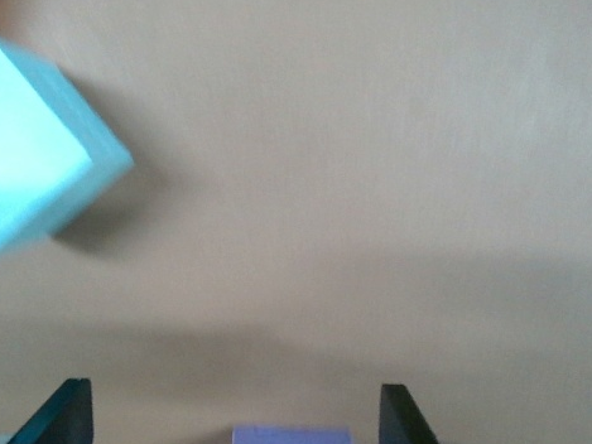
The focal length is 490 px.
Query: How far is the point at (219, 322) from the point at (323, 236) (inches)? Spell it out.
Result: three inches
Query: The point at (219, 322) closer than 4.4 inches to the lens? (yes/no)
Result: no
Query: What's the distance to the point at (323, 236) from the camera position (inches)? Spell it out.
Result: ten inches
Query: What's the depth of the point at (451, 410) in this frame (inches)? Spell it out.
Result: ten inches
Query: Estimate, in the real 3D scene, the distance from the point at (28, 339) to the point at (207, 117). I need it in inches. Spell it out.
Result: six inches
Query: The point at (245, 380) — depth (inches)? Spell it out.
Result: ten inches
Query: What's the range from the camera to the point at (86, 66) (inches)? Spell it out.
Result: nine inches
